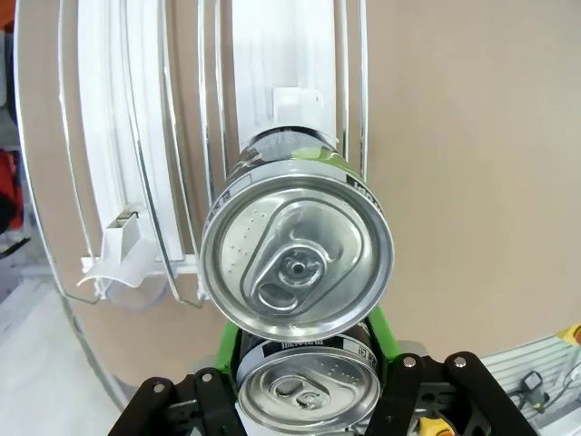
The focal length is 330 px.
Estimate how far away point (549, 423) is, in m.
0.735
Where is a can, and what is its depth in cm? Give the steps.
Position in the image: (297, 256)
Edge pixels: (218, 306), (363, 181)
Apparent size = √((363 - 218)² + (306 - 181)²) = 191 px
Physical size ≈ 5.5 cm
Depth = focal length · physical size / apparent size = 330 · 5.5 / 191 = 9.5 cm
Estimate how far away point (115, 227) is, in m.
0.201
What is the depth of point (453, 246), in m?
0.262
